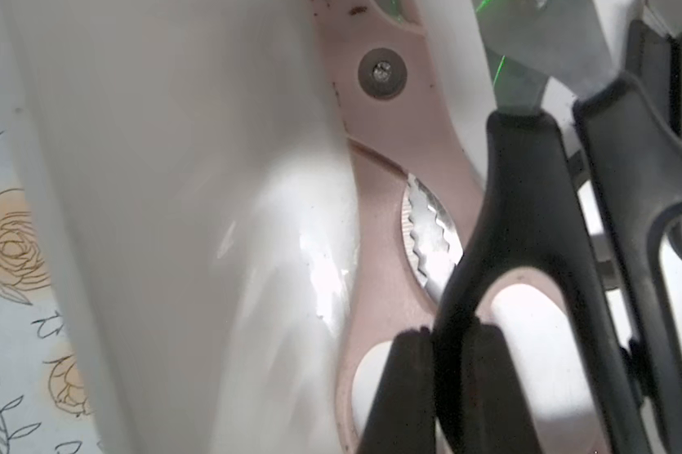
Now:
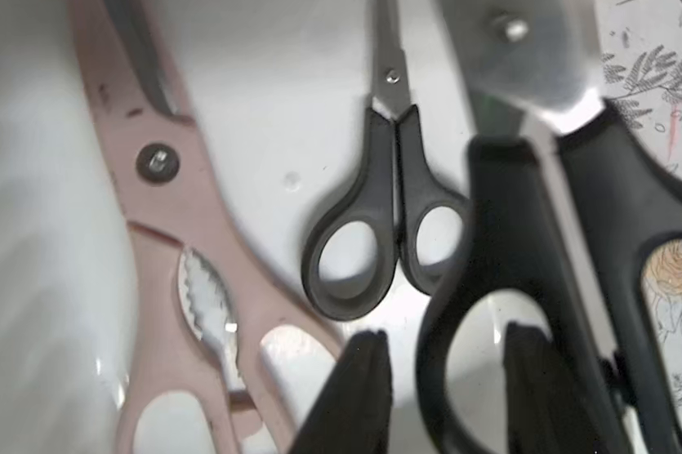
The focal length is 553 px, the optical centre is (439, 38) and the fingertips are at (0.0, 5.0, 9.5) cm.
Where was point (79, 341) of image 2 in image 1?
[301, 267]
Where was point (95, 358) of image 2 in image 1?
[317, 286]
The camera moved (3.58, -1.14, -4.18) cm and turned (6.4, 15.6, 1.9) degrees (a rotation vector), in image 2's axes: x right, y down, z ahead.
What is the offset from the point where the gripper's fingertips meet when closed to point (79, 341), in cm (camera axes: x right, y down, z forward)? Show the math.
Same point in image 1: (301, 267)
Lens distortion: small, but non-square pixels can throw off triangulation
Estimated depth ≈ 16.2 cm
Right of the camera ≈ -10.6 cm
Down from the camera ≈ 8.3 cm
From the fingertips = (right, down, depth) − fingertips = (-10.6, 8.3, 16.2) − (0.0, 5.0, 9.5) = (-10.6, 3.3, 6.7) cm
Between the fingers? no
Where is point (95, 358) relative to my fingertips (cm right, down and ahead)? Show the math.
Same point in image 1: (317, 286)
Lens distortion: small, but non-square pixels can throw off triangulation
Estimated depth ≈ 16.5 cm
Right of the camera ≈ -10.3 cm
Down from the camera ≈ 9.0 cm
From the fingertips = (right, down, depth) − fingertips = (-10.3, 9.0, 16.5) − (0.0, 5.0, 9.5) = (-10.3, 4.0, 7.0) cm
Between the fingers? no
